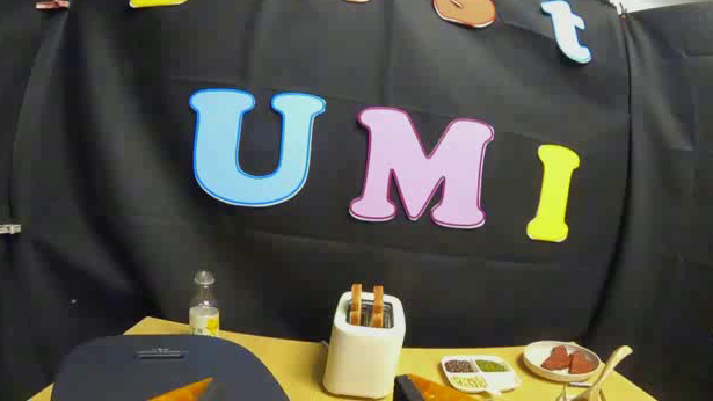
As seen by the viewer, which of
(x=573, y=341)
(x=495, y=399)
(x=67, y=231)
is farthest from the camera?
(x=573, y=341)

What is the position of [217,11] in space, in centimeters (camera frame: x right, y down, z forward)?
(-34.5, -57.0, 80.2)

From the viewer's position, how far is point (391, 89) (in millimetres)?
829

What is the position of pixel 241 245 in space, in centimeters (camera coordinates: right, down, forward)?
(-26.0, 11.5, 80.7)

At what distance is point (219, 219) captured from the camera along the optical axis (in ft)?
2.641

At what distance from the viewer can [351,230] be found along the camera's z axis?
0.842 metres

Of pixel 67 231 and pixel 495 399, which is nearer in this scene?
pixel 495 399

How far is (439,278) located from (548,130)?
0.522 m

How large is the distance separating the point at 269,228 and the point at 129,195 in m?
0.359

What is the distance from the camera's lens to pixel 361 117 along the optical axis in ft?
2.737

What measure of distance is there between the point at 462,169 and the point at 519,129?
0.700 ft

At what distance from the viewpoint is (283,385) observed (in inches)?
23.41

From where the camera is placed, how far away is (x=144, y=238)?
30.33 inches

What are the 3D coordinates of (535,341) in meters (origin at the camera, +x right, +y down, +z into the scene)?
(0.475, 0.403, 0.819)

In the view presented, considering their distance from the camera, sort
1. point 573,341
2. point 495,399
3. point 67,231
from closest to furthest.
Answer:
point 495,399 < point 67,231 < point 573,341

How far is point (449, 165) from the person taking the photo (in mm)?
820

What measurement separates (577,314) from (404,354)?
0.511 meters

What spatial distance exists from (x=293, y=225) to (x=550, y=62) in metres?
0.876

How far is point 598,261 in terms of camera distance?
86.4 centimetres

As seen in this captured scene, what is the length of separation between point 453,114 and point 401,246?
0.371m

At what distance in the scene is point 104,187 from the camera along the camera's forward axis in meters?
0.758

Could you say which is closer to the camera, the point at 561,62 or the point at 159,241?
the point at 159,241
